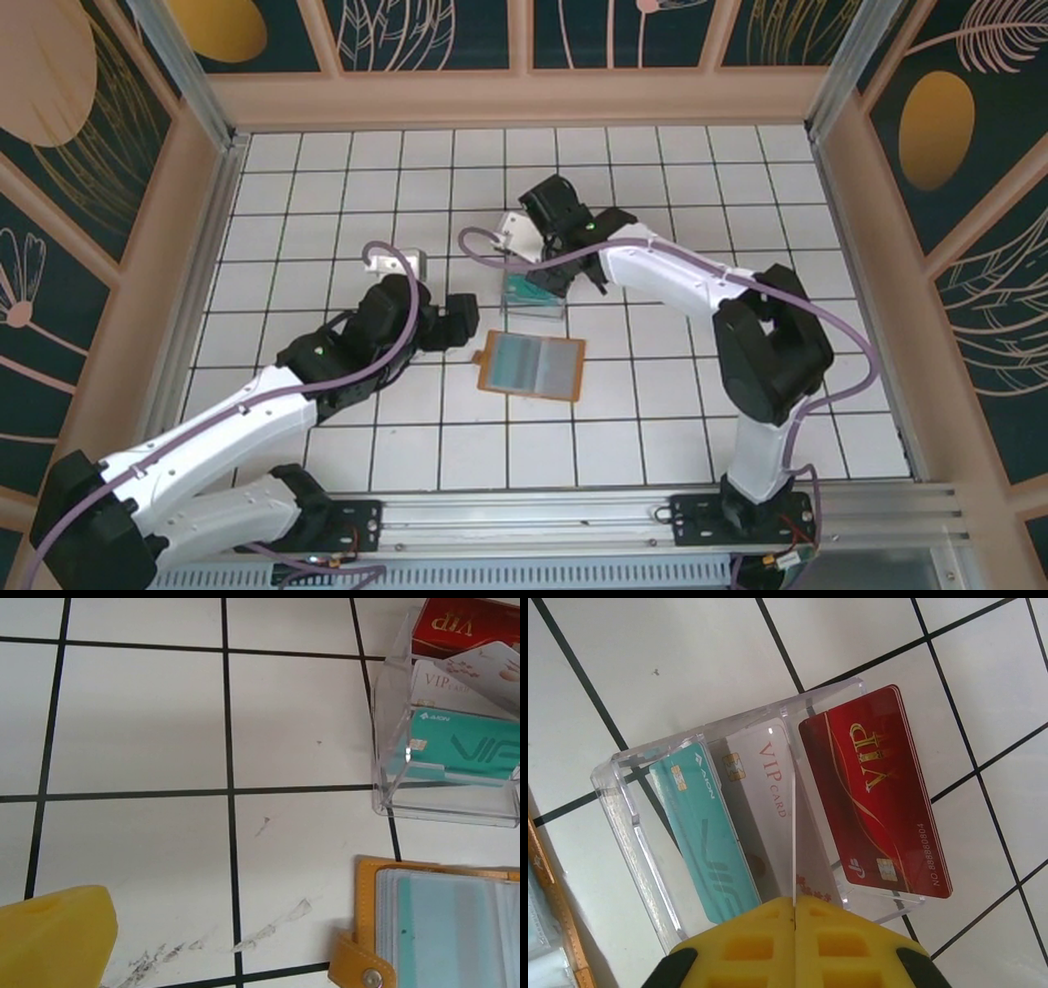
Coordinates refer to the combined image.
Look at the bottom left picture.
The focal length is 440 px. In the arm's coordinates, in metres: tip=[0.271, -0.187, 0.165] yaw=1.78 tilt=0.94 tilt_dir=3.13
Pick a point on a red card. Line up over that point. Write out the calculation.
Red card: pixel (475, 623)
Spot straight below the gripper: (242, 936)
Error right in the image ≈ 0.125 m
Error up in the image ≈ 0.183 m
Image right, in the arm's axes = (cos(yaw), sin(yaw)) = (cos(1.78), sin(1.78)) = (-0.208, 0.978)
Image up, in the arm's axes = (-sin(yaw), cos(yaw)) = (-0.978, -0.208)
Move = error right × image right + error up × image up = 0.125 × (-0.208, 0.978) + 0.183 × (-0.978, -0.208) = (-0.205, 0.084) m
Goal = tip + move = (0.271, -0.187) + (-0.205, 0.084) = (0.066, -0.103) m
Length of the move = √((-0.205)² + 0.084²) = 0.222 m
Lined up already (within 0.02 m)? 0.222 ≥ 0.02, so no
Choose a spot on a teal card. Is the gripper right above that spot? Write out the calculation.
Teal card: pixel (475, 749)
Spot straight below the gripper: (242, 936)
Error right in the image ≈ 0.132 m
Error up in the image ≈ 0.109 m
Image right, in the arm's axes = (cos(yaw), sin(yaw)) = (cos(1.78), sin(1.78)) = (-0.208, 0.978)
Image up, in the arm's axes = (-sin(yaw), cos(yaw)) = (-0.978, -0.208)
Move = error right × image right + error up × image up = 0.132 × (-0.208, 0.978) + 0.109 × (-0.978, -0.208) = (-0.134, 0.106) m
Goal = tip + move = (0.271, -0.187) + (-0.134, 0.106) = (0.137, -0.081) m
Length of the move = √((-0.134)² + 0.106²) = 0.171 m
Lined up (within 0.02 m)? 0.171 ≥ 0.02, so no
